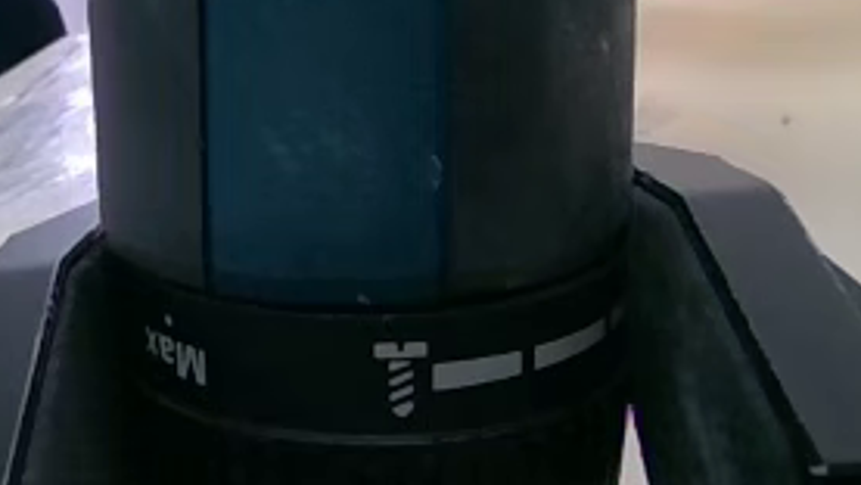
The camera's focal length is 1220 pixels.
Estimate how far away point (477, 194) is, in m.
0.07
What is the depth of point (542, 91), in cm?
7.3
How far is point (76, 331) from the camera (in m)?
0.08
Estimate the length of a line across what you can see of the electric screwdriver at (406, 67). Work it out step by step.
Physical size ~ 3.5 cm
Endpoints: (95, 73), (633, 64)
Size in pixels = sqrt((633 - 95)**2 + (73 - 64)**2) = 538 px
